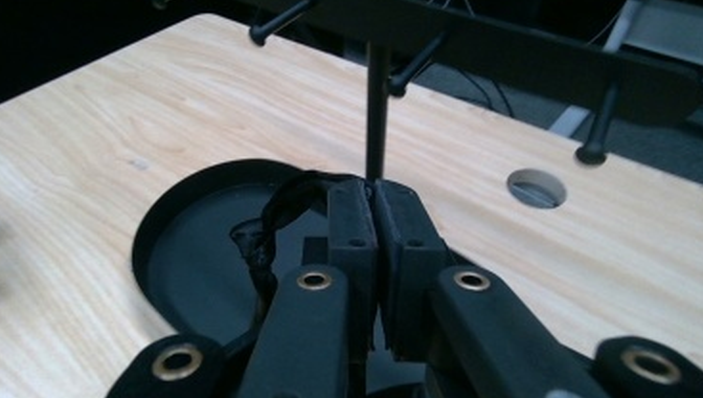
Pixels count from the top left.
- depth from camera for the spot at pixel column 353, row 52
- 172.9 cm.
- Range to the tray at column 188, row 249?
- 32.2 cm.
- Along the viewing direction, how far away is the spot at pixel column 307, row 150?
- 40.7 cm.
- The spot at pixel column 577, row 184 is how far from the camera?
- 37.2 cm.
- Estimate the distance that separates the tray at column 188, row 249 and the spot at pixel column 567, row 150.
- 35.4 cm.
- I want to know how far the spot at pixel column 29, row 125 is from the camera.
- 44.2 cm.
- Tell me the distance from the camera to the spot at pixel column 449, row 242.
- 32.9 cm.
